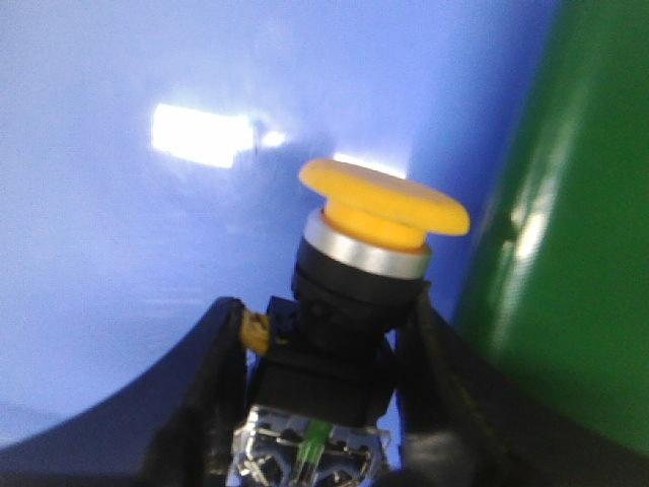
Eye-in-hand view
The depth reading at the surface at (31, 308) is 0.192m.
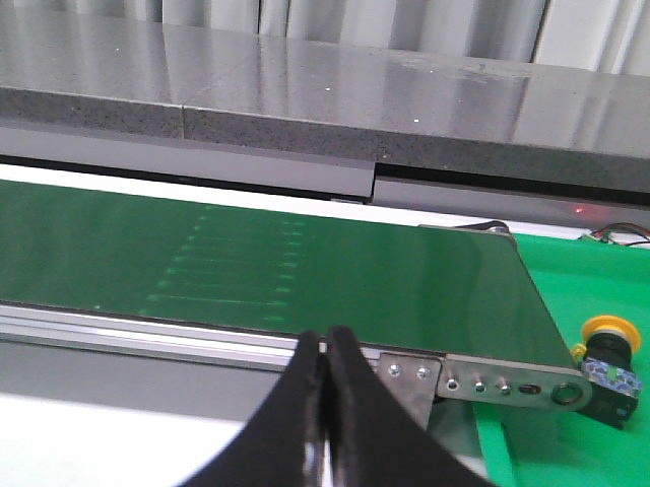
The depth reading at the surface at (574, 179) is 0.549m.
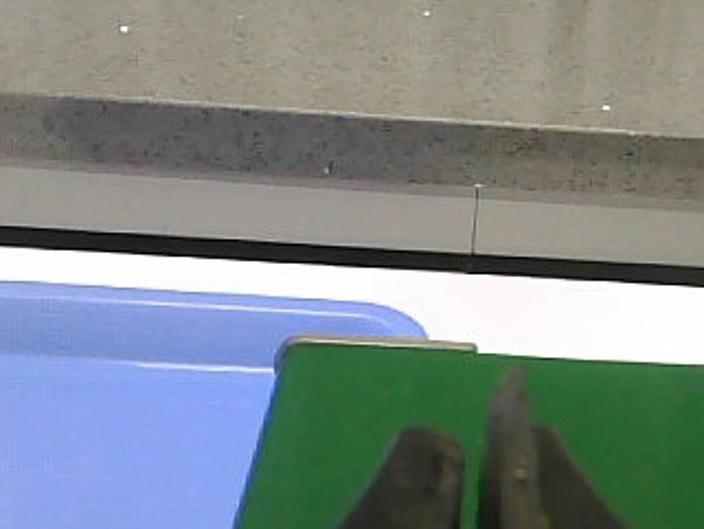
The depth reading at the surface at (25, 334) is 0.545m.
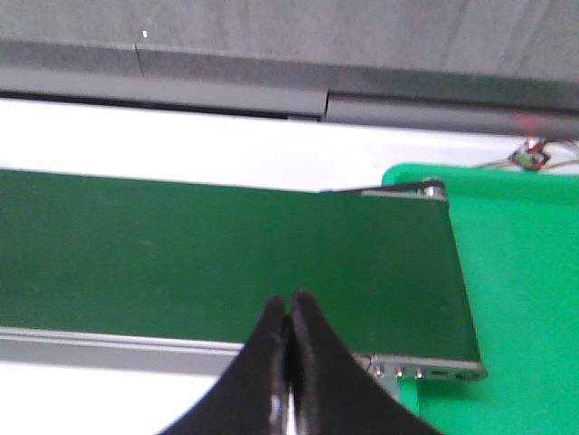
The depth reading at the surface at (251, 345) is 0.086m.
